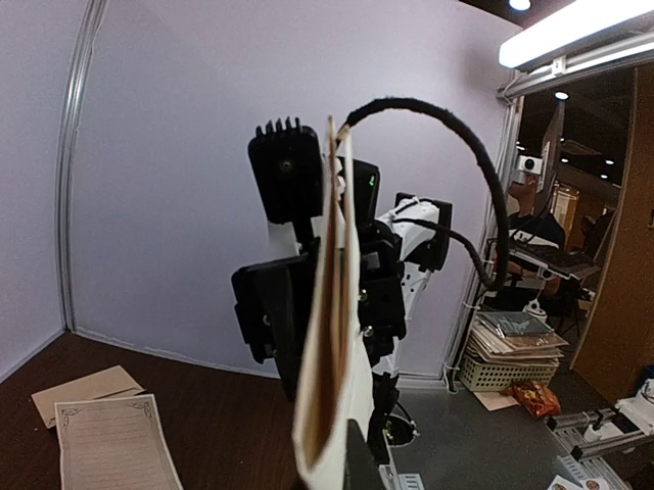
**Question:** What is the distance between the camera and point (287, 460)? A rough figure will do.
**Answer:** The depth is 50 centimetres.

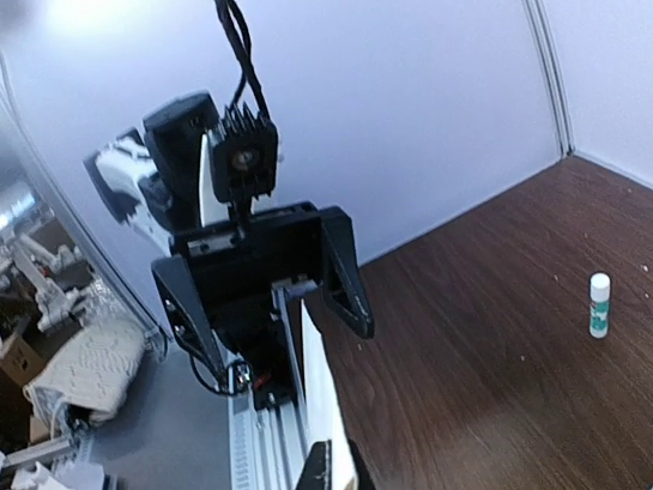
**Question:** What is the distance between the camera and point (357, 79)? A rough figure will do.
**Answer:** The depth is 68 centimetres.

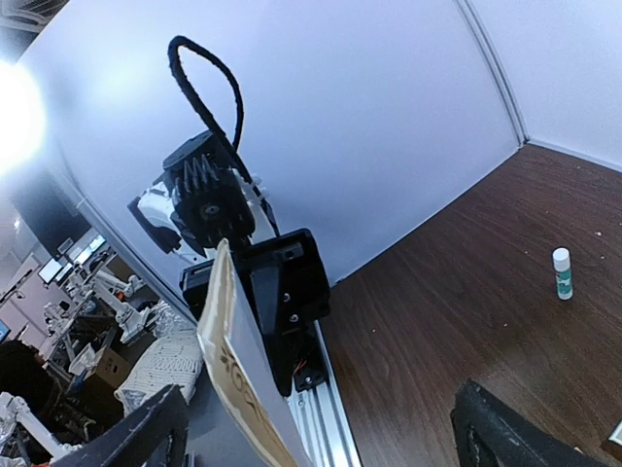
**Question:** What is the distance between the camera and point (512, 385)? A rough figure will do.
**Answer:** The depth is 35 centimetres.

